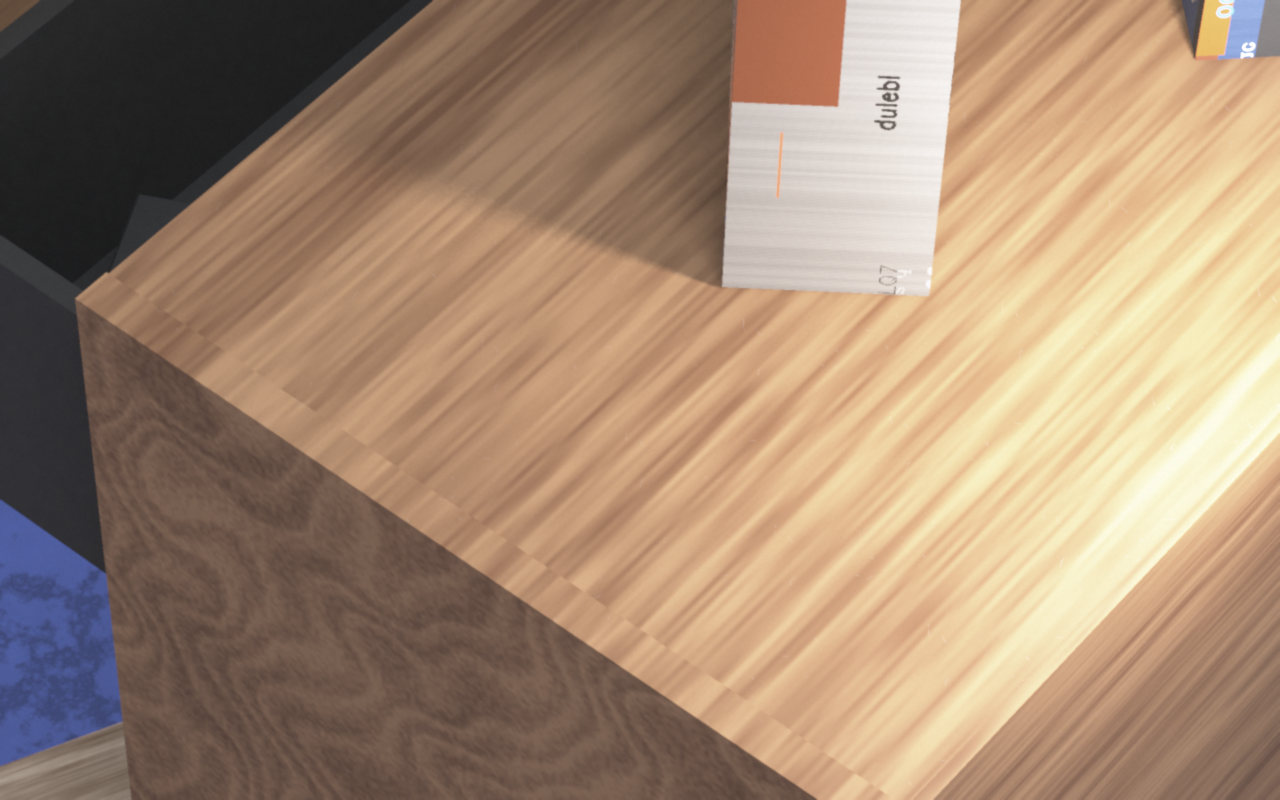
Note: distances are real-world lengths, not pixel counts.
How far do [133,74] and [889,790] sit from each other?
1.369 ft

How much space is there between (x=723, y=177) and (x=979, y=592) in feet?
0.532

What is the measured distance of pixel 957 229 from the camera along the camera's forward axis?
1324 millimetres

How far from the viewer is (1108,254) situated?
1.320 m

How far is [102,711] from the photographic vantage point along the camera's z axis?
9.194 feet

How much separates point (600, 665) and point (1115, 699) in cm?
15.3

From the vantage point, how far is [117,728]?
184.2 centimetres

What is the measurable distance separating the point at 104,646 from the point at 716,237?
5.132ft

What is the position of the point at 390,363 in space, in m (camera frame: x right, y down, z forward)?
(-0.069, -0.010, 1.289)

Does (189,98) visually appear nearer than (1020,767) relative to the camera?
No

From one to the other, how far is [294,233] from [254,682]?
145 millimetres

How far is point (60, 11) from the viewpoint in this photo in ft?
4.698

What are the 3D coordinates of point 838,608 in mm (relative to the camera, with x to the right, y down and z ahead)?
(53, 56, 1238)

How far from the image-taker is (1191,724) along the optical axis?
136.3cm

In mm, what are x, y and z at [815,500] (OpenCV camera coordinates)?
(48, 27, 1261)

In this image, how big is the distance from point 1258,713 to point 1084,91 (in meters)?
0.203

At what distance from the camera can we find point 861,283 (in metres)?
1.304

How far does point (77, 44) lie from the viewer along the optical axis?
1450 millimetres

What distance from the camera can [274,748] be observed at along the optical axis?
1397 millimetres
